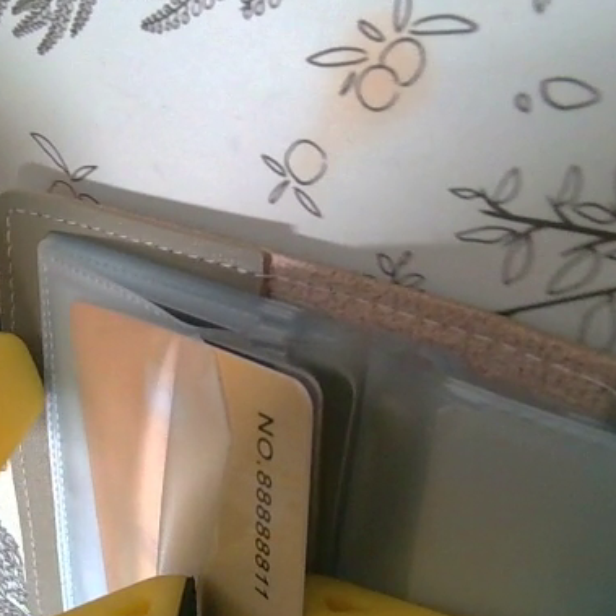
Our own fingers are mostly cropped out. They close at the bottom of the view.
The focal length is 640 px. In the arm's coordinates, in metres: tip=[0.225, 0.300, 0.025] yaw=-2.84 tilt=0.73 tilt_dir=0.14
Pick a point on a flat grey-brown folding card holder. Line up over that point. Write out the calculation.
Flat grey-brown folding card holder: pixel (519, 507)
Spot straight below the gripper: (238, 602)
Gap right in the image ≈ 0.034 m
Gap up in the image ≈ 0.026 m
Image right, in the arm's axes = (cos(yaw), sin(yaw)) = (cos(-2.84), sin(-2.84)) = (-0.955, -0.297)
Image up, in the arm's axes = (-sin(yaw), cos(yaw)) = (0.297, -0.955)
Move = gap right × image right + gap up × image up = 0.034 × (-0.955, -0.297) + 0.026 × (0.297, -0.955) = (-0.025, -0.035) m
New position = tip + move = (0.225, 0.300) + (-0.025, -0.035) = (0.200, 0.265) m
Distance to move = √((-0.025)² + (-0.035)²) = 0.043 m
Lined up before moving (within 0.02 m)? 0.043 ≥ 0.02, so no
